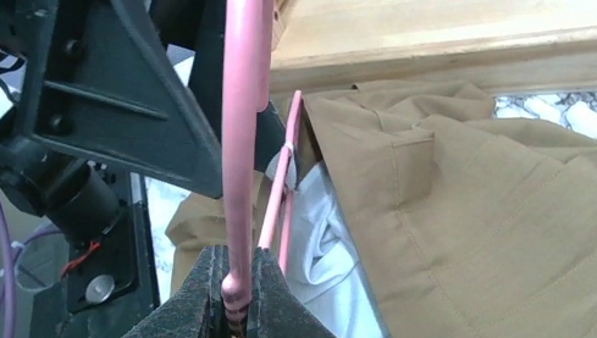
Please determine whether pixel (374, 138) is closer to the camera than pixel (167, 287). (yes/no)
Yes
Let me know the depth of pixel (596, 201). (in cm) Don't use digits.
Twenty-nine centimetres
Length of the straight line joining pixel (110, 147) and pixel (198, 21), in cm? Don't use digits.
Eleven centimetres
